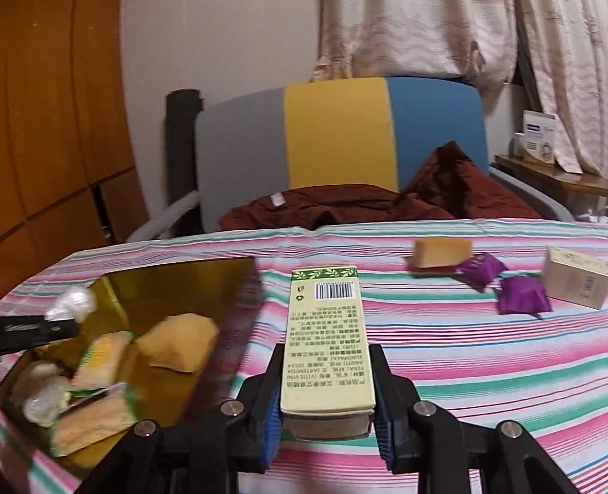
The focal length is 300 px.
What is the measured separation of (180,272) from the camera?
362 mm

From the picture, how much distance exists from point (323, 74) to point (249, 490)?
1325mm

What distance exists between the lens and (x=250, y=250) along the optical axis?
0.484 m

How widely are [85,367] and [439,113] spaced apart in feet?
3.821

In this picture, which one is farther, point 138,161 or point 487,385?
point 138,161

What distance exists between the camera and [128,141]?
1297 millimetres

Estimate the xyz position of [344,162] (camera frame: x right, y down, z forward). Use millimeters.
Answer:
(139, -298, 997)

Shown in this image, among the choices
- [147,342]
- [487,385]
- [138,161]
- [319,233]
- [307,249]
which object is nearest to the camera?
[487,385]

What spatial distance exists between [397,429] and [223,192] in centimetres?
111.4

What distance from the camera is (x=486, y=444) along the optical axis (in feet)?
0.180

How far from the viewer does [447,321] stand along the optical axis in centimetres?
26.7

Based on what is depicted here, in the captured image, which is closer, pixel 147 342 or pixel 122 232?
pixel 147 342

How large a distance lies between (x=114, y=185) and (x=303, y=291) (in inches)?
56.74

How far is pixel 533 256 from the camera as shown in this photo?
35.5 centimetres

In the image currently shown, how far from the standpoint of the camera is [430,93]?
0.909 m

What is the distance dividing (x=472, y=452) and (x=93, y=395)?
28.1 cm

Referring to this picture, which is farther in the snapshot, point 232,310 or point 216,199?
point 216,199

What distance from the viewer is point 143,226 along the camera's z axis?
82.7 centimetres

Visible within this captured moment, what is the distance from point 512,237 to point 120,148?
161.5cm

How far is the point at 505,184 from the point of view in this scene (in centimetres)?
81.5

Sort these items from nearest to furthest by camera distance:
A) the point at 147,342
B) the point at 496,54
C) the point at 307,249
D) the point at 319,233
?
the point at 147,342
the point at 307,249
the point at 319,233
the point at 496,54

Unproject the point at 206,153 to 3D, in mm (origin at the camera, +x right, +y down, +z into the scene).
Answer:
(-387, -372, 1081)

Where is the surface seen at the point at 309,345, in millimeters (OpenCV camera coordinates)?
(2, 35, 101)
